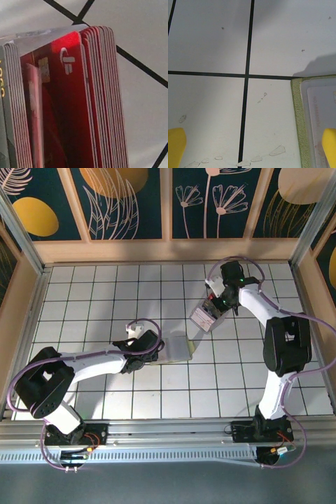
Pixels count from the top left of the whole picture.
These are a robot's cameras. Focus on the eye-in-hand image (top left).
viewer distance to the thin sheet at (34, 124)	10.4 cm
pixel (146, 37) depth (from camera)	19.7 cm
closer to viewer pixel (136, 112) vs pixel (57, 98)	Pixel (57, 98)
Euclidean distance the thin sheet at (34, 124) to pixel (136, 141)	10.5 cm
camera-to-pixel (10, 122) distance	10.3 cm
